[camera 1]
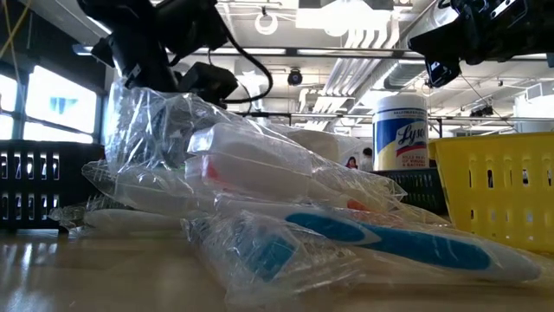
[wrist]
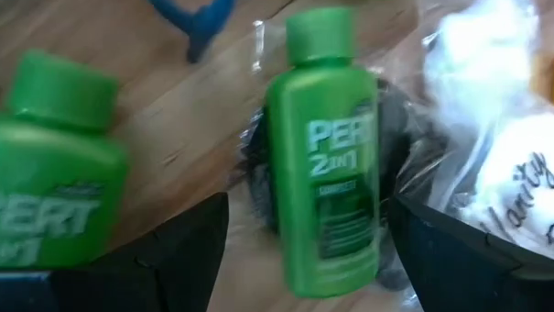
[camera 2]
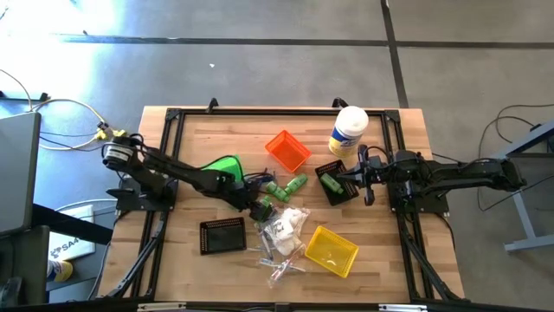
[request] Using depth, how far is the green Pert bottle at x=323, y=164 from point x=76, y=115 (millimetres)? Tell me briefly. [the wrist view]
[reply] I get 71 millimeters.
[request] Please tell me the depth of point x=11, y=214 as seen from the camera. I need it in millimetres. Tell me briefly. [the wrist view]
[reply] 69 millimeters.
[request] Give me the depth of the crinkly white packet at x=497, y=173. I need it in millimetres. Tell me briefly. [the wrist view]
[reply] About 124 millimeters from the camera.
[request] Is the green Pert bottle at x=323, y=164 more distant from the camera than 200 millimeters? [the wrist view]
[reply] No.
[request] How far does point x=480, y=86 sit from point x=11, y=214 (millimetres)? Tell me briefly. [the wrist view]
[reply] Close to 190 millimeters.
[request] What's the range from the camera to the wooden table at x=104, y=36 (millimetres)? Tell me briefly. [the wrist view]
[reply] Approximately 92 millimeters.
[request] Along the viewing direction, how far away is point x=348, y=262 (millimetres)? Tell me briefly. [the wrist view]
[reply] 105 millimeters.
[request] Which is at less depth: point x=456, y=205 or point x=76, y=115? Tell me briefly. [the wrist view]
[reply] Point x=76, y=115 is closest.
